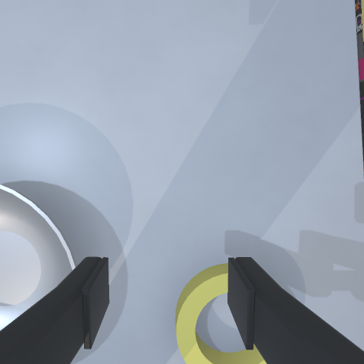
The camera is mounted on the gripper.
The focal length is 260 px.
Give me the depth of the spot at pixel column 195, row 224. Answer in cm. 26.3 cm
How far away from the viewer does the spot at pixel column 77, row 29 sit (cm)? 24.6 cm
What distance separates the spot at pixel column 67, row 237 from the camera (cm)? 25.6 cm
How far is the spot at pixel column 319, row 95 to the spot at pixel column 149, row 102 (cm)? 16.6 cm
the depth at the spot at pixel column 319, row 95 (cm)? 26.3 cm
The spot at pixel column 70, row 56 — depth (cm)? 24.7 cm
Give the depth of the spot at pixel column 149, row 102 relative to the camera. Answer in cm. 25.4 cm
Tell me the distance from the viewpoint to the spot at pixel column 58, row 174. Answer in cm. 25.2 cm
